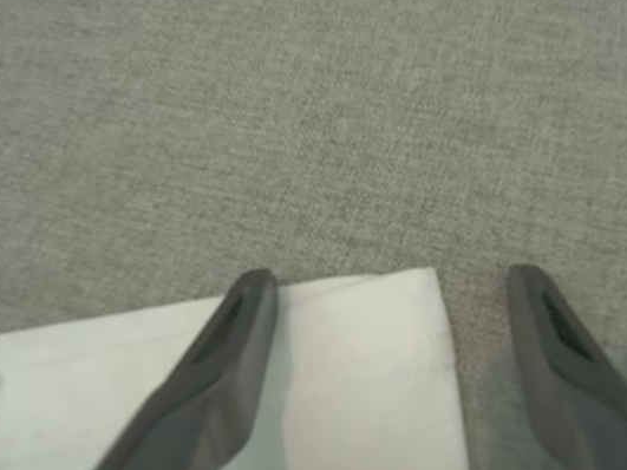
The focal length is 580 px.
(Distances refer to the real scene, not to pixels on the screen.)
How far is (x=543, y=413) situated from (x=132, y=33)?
113 mm

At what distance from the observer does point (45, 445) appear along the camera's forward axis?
0.317ft

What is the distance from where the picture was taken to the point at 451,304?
0.092 meters

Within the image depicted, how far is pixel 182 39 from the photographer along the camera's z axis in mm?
127

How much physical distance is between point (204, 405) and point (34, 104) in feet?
0.289

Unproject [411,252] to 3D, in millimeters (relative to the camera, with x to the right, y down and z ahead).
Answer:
(17, 3, 97)

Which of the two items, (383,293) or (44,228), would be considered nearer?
(383,293)

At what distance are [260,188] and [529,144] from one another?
4.9 cm

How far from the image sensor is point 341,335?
9.5 centimetres

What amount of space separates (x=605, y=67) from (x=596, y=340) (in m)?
0.053

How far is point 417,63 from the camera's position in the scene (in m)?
0.112

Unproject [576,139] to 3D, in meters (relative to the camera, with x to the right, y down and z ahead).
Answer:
(0.046, -0.017, 0.099)

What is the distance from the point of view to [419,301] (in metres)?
0.093

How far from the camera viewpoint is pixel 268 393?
9.4cm

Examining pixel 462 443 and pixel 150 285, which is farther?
pixel 150 285

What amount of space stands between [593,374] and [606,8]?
0.250 feet

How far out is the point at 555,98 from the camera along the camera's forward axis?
10.3 cm

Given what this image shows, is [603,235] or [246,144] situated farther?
[246,144]

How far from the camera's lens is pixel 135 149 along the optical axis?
11.8 centimetres

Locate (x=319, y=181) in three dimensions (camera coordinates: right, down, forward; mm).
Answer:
(1, -10, 107)
